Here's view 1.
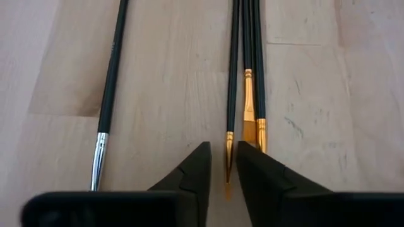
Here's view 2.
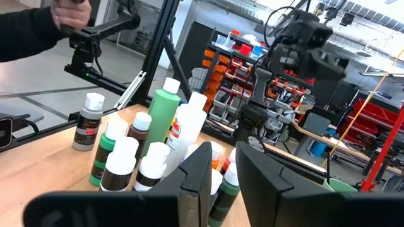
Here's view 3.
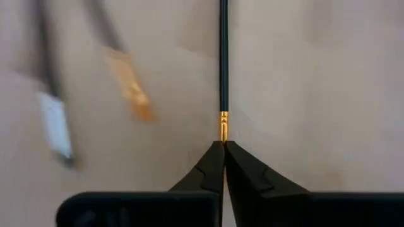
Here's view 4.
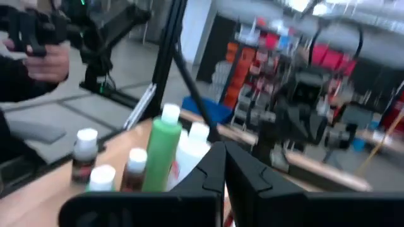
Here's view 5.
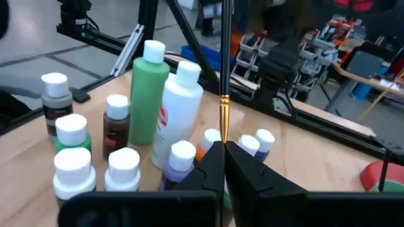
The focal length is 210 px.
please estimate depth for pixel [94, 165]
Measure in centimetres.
28.6
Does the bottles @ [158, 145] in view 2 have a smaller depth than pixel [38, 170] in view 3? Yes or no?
no
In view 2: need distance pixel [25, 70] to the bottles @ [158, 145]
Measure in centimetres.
337.1
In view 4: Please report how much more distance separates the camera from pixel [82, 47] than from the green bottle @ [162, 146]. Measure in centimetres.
30.3
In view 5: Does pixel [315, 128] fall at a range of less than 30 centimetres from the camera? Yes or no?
no
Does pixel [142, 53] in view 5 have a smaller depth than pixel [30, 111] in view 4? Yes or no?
yes
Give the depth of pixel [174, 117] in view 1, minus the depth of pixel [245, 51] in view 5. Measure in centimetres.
-205.4
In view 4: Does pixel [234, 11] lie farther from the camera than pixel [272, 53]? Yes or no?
yes
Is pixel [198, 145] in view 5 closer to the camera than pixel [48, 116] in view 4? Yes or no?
yes
